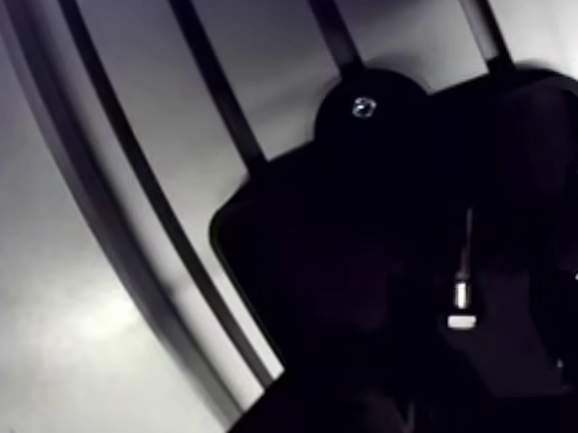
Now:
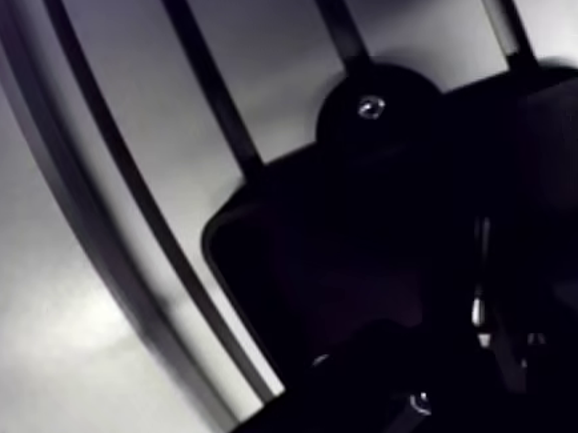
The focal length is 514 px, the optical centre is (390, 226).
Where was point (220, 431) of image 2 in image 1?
[222, 416]
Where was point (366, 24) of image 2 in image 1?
[359, 33]
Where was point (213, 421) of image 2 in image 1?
[216, 407]
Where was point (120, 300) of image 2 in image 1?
[130, 289]
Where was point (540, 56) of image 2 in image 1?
[516, 60]
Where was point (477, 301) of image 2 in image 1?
[462, 285]
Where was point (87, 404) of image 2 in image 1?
[94, 392]
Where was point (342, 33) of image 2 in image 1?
[338, 41]
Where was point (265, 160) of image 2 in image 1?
[268, 158]
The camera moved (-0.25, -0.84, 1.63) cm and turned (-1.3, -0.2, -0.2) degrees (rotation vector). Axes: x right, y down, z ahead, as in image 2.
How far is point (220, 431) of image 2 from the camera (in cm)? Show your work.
Match in image 1: (222, 416)
Lens distortion: too large to triangulate
Depth ≈ 22.5 cm
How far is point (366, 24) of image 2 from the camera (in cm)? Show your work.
Match in image 1: (359, 33)
Lens distortion: too large to triangulate
Depth ≈ 15.5 cm
